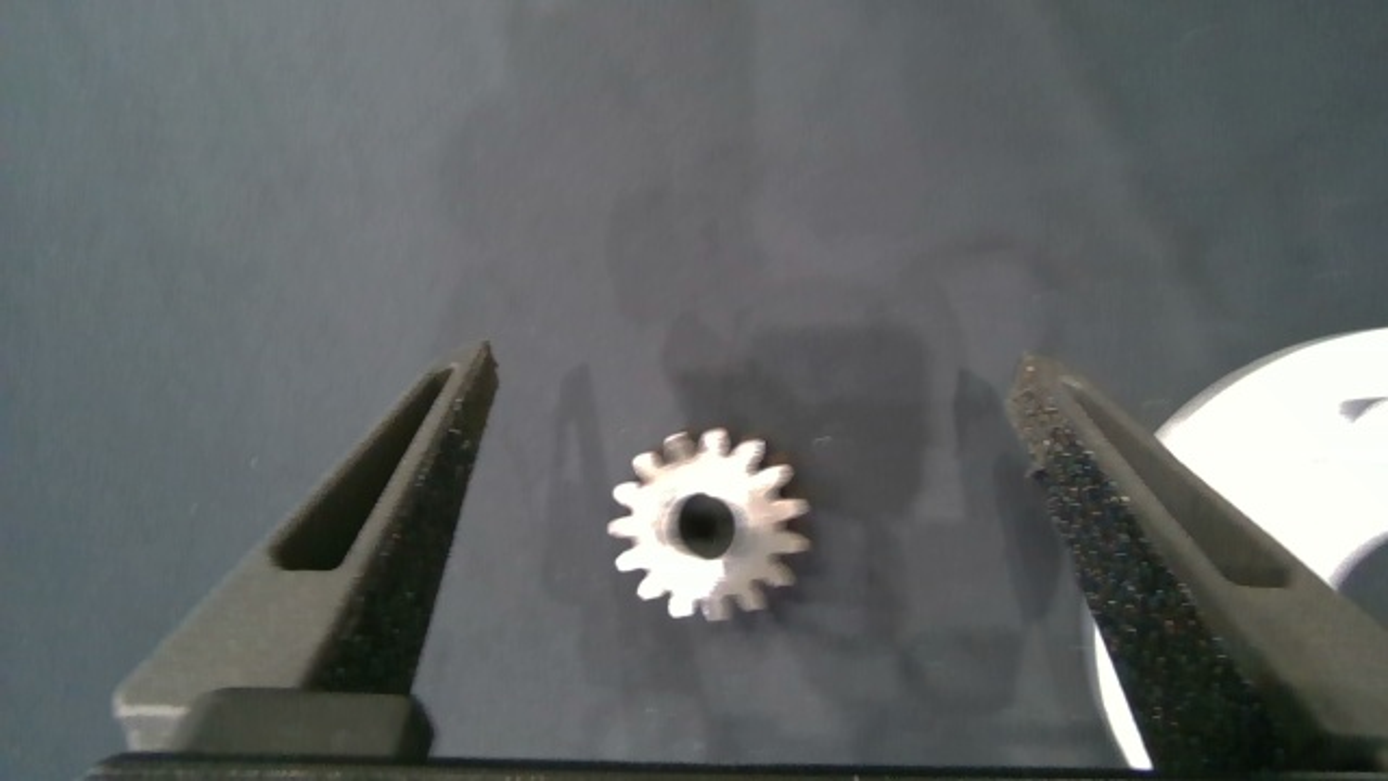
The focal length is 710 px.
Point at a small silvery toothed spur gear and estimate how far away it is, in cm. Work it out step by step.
Position in the image: (705, 532)
Opposite edges: (709, 432), (709, 619)
Span in pixels = 619 − 432 = 187 px
True span ≈ 4.1 cm
Distance = focal length × true span ÷ span in pixels = 710 × 4.1 ÷ 187 = 15.6 cm
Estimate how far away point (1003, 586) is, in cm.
17.1
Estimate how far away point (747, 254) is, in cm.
17.6
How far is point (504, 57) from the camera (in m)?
0.181
